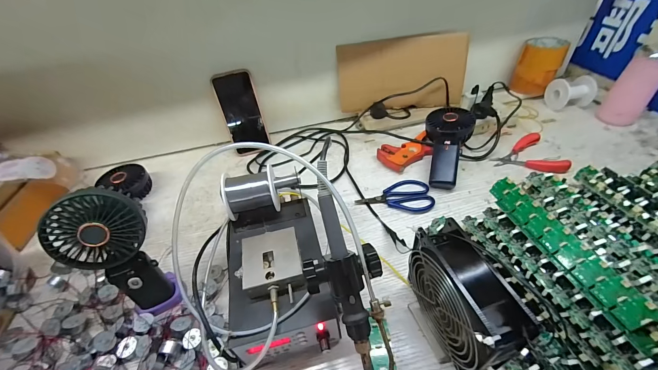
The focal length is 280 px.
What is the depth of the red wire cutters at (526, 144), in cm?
53.1
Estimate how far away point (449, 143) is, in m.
0.506
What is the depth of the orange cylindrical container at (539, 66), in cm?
66.3
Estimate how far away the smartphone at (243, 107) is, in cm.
59.3
